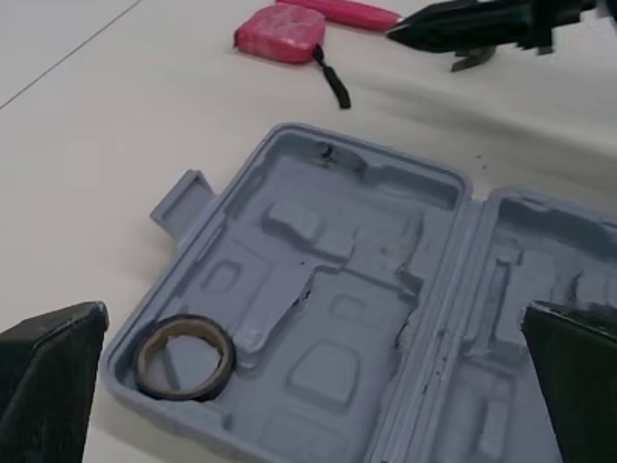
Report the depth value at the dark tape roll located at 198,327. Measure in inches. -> About 10.6in from the camera.
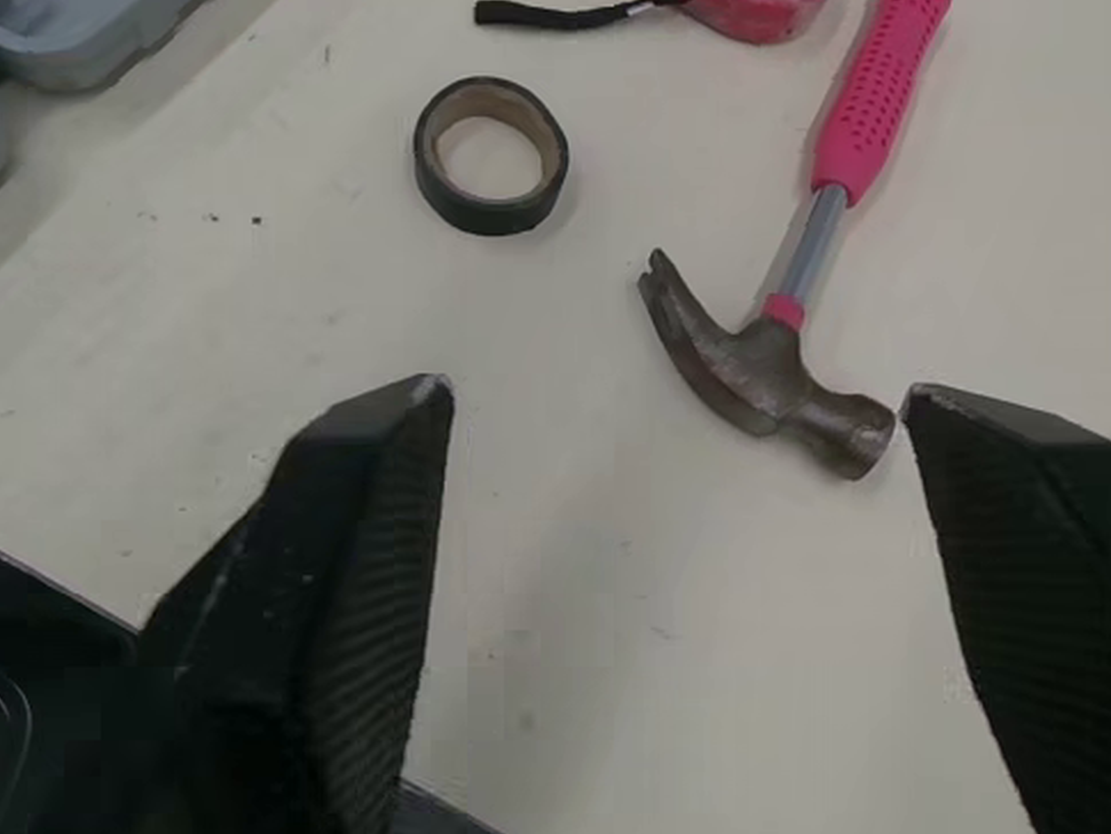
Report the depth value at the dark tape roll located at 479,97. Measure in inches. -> About 9.6in from the camera.
